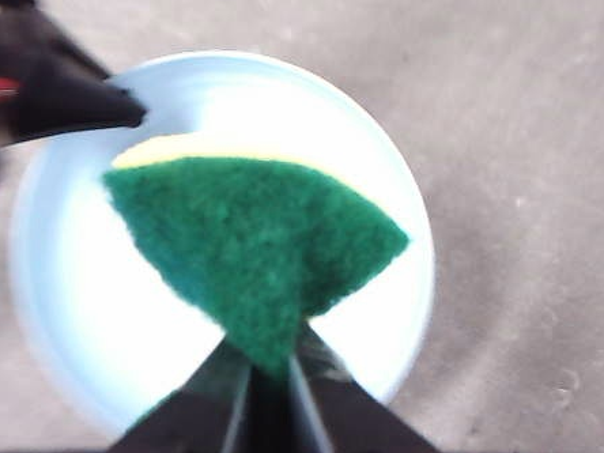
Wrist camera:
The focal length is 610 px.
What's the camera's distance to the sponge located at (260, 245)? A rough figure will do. 0.11 m or so.
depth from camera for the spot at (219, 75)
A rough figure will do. The spot at (219, 75) sits about 0.33 m away.
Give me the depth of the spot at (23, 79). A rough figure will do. Depth: 0.28 m.
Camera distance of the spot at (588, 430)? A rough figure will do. That's 0.35 m.
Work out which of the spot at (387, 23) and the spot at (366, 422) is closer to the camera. It's the spot at (366, 422).
